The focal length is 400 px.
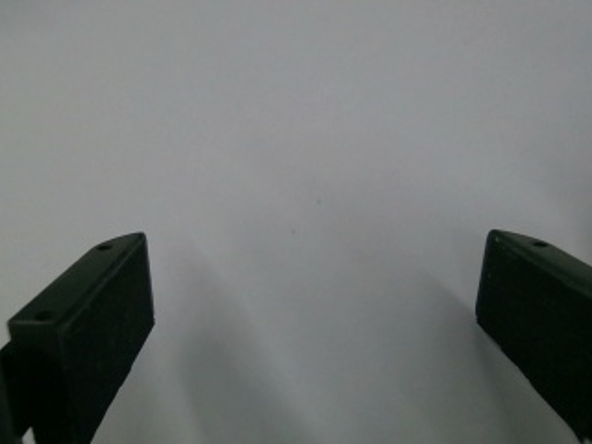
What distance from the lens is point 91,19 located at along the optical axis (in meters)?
0.205

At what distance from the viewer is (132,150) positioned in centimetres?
15.1

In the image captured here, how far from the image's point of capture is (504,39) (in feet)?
0.552

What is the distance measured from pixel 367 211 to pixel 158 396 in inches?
3.14

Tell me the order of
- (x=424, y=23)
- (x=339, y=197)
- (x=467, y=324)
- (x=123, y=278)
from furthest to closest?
(x=424, y=23) → (x=339, y=197) → (x=467, y=324) → (x=123, y=278)

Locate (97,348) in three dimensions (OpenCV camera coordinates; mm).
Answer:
(-33, 21, 65)

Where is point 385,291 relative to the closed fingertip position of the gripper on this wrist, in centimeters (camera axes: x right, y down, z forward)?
(2.1, 1.3, 0.1)

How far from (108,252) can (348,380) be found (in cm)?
6.5

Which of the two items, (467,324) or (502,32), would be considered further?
(502,32)

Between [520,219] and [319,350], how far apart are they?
0.236 feet

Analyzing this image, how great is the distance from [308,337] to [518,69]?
0.132 meters

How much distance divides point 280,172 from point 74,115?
95 mm

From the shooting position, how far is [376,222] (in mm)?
126

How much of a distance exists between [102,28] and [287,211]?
152mm

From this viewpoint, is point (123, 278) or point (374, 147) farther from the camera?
point (374, 147)

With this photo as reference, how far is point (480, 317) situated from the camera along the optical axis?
0.106 meters

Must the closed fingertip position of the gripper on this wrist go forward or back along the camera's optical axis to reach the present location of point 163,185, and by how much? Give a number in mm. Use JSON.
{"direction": "forward", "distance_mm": 28}

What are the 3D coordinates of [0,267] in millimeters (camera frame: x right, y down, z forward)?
(-97, 15, 127)

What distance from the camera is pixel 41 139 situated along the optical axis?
158 millimetres

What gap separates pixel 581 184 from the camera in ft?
0.418

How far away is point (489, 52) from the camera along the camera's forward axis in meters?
0.164

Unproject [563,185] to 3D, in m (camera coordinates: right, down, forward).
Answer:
(0.083, -0.011, 0.128)

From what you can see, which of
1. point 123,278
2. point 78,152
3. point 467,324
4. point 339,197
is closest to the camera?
point 123,278

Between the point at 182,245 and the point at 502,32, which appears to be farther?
the point at 502,32

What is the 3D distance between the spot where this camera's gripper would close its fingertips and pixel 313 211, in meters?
0.020

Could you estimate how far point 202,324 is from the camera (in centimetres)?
11.2

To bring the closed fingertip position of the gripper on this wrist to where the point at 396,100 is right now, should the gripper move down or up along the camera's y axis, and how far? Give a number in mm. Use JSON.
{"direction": "up", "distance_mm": 53}
